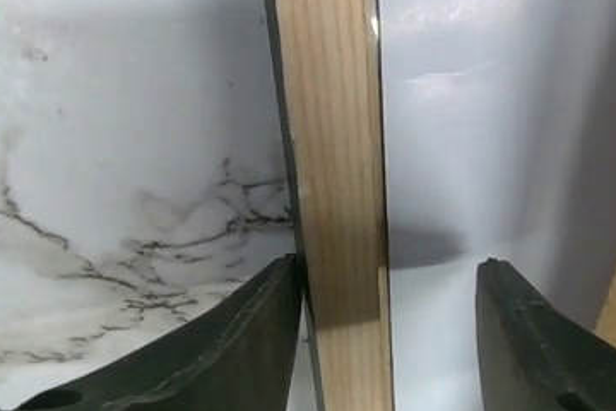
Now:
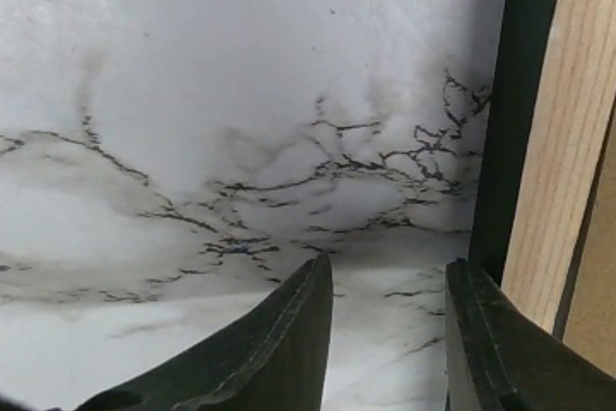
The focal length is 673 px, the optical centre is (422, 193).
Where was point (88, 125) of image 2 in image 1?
[7, 195]
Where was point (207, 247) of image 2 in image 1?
[128, 304]
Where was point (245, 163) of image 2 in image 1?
[159, 223]
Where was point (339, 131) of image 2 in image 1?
[246, 189]
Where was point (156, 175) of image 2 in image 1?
[75, 238]
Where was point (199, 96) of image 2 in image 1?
[112, 164]
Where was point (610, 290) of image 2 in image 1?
hidden
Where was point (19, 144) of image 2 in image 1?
out of view
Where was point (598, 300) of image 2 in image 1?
hidden
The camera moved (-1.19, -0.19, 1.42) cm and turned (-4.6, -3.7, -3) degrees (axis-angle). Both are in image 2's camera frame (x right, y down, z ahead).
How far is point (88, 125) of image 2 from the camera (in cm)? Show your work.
In image 1: (7, 195)
Lens distortion: small
With the camera's turn undone = (7, 195) rotated by (4.6, 3.7, 3) degrees = (65, 122)
Disparity in x = 65 - 88 = -23 px
Pixels from centre = 65 - 422 = -357 px
Depth = (focal length × move right - pixels from centre × move ahead) / disparity = (673 × (-1.19) - (-357) × 1.42) / (-23) = (-800.87 - (-506.94)) / (-23) = -293.93 / (-23) = 12.8 cm
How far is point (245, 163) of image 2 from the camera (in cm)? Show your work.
In image 1: (159, 223)
Lens distortion: small
With the camera's turn undone = (159, 223) rotated by (4.6, 3.7, 3) degrees = (208, 156)
Disparity in x = 208 - 245 = -37 px
Pixels from centre = 208 - 422 = -214 px
Depth = (focal length × move right - pixels from centre × move ahead) / disparity = (673 × (-1.19) - (-214) × 1.42) / (-37) = (-800.87 - (-303.88)) / (-37) = -496.99 / (-37) = 13.4 cm
